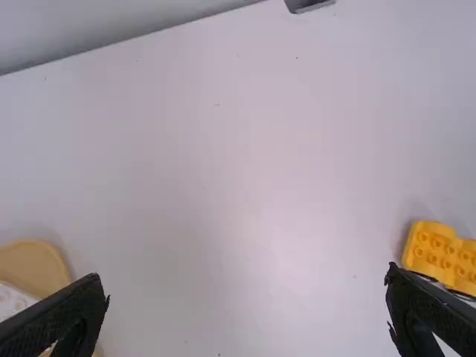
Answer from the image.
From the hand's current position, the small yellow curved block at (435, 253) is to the right.
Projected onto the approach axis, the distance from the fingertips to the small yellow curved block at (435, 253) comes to 6 inches.
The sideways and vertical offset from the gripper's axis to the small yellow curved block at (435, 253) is 8 inches to the right and 5 inches down.
